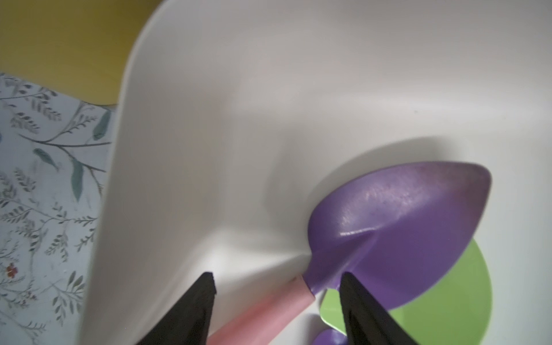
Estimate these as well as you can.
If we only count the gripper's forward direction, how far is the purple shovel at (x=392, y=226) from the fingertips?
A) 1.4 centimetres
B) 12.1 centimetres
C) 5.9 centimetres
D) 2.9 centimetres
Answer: D
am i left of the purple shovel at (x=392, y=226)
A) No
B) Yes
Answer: B
